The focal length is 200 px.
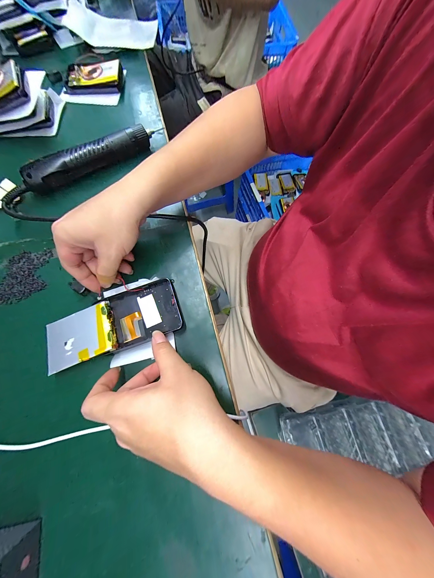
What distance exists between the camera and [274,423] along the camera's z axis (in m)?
0.522

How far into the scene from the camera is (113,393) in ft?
0.582

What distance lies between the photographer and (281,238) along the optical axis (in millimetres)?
313

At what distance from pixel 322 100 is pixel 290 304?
0.237 m

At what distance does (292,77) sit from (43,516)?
0.530 meters

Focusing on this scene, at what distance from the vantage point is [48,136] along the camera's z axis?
13.80 inches

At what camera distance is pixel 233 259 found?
18.63 inches

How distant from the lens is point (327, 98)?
0.675 feet

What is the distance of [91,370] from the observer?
24.4cm

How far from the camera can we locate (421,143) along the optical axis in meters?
0.148

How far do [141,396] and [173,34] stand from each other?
1.541m

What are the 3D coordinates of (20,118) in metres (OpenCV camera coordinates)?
(-0.325, -0.282, 0.326)

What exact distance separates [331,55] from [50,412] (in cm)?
47.7

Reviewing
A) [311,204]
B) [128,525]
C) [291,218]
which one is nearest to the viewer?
[128,525]

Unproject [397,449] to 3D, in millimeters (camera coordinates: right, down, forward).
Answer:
(428, 381, 467)

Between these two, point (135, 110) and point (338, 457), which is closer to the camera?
point (338, 457)

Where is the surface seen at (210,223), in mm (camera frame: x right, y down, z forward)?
(-17, -166, 501)

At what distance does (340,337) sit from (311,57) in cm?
30.6

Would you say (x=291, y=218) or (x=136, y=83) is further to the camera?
(x=136, y=83)

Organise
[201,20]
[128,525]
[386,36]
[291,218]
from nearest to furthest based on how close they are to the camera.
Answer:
[386,36] < [128,525] < [291,218] < [201,20]

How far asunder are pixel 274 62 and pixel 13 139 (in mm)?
1128

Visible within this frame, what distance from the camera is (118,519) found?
0.653ft

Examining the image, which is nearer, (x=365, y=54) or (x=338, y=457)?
(x=365, y=54)
